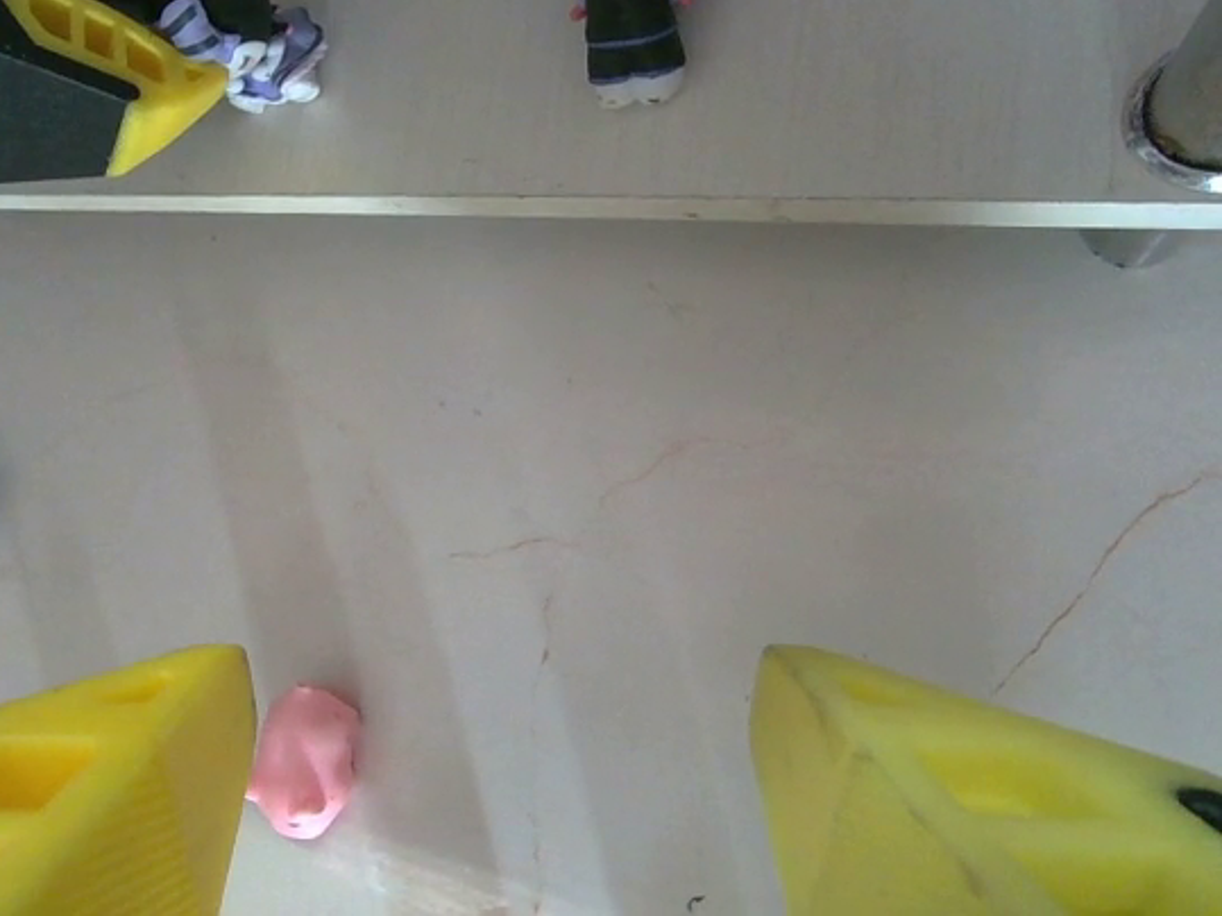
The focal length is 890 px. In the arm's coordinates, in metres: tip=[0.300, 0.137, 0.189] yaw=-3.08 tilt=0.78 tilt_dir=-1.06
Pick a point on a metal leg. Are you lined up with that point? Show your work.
Metal leg: at (1182, 125)
Going straight down, the gripper lands at: (748, 614)
Offset right in the image ≈ 0.096 m
Offset up in the image ≈ 0.094 m
Image right, in the arm's axes = (cos(yaw), sin(yaw)) = (cos(-3.08), sin(-3.08)) = (-0.998, -0.062)
Image up, in the arm's axes = (-sin(yaw), cos(yaw)) = (0.062, -0.998)
Move = offset right × image right + offset up × image up = 0.096 × (-0.998, -0.062) + 0.094 × (0.062, -0.998) = (-0.090, -0.100) m
Goal = tip + move = (0.300, 0.137) + (-0.090, -0.100) = (0.210, 0.037) m
Distance to move = √((-0.090)² + (-0.100)²) = 0.135 m
Lined up (within 0.02 m)? 0.135 ≥ 0.02, so no
